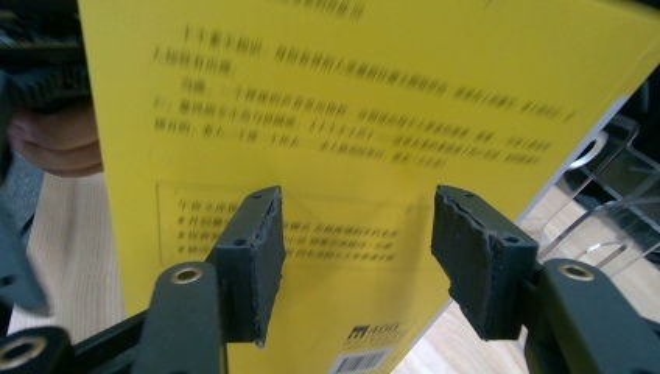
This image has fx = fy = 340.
what depth is the printed cover @ (351,127) at approximately 10.7 cm
camera to the point at (143,59) distance pls approximately 8.7 cm
Tell me how far into the scene the point at (564,120) sits, measured from the camera. approximately 11.8 cm
